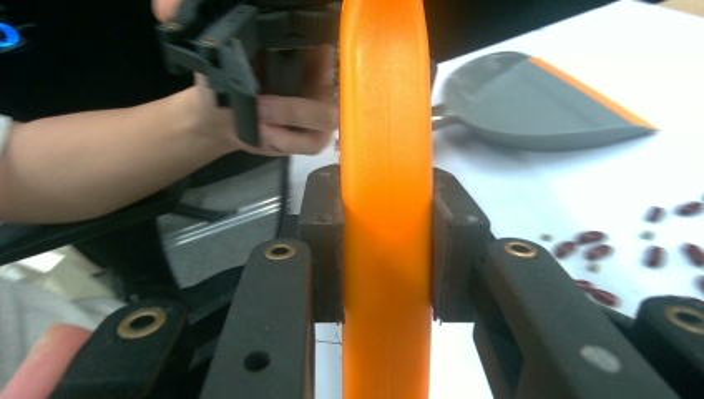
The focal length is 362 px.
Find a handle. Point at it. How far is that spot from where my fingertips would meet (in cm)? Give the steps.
Where the fingertips would meet: pixel (379, 227), depth ≈ 11.2 cm
Handle: pixel (385, 200), depth ≈ 8.1 cm
Ahead = object depth - fingertip depth = 8.1 - 11.2 = -3.1 cm
Right of the fingertips ≈ -0.1 cm
Down from the fingertips ≈ -0.8 cm
Total distance = sqrt(ahead^2 + right^2 + down^2) = sqrt((-3.1)^2 + (-0.1)^2 + (-0.8)^2) = 3.2 cm
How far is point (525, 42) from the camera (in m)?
0.47
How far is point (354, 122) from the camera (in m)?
0.08
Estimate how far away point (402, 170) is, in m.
0.08
